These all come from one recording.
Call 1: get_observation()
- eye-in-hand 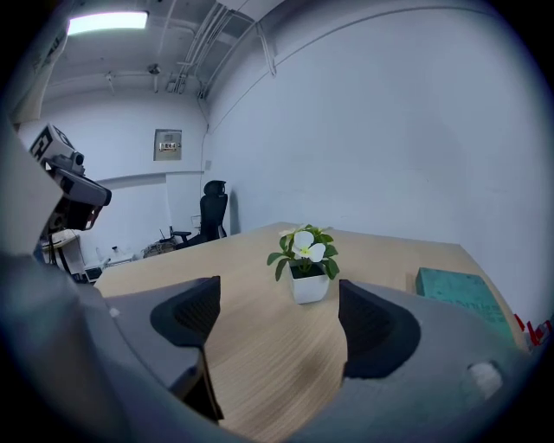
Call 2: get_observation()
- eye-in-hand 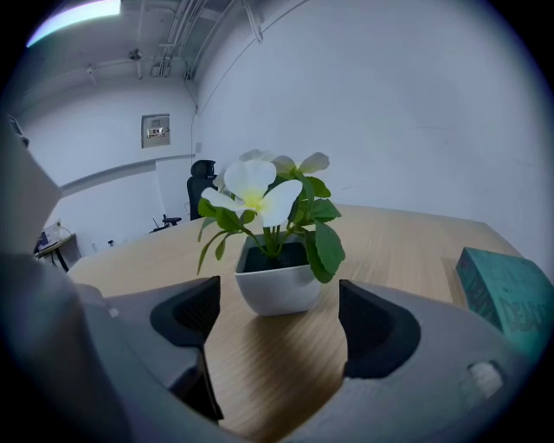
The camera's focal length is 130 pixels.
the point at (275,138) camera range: 28.5 inches
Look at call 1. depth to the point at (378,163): 19.2 inches
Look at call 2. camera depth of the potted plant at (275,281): 3.6 inches
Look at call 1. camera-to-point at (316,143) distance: 27.3 inches
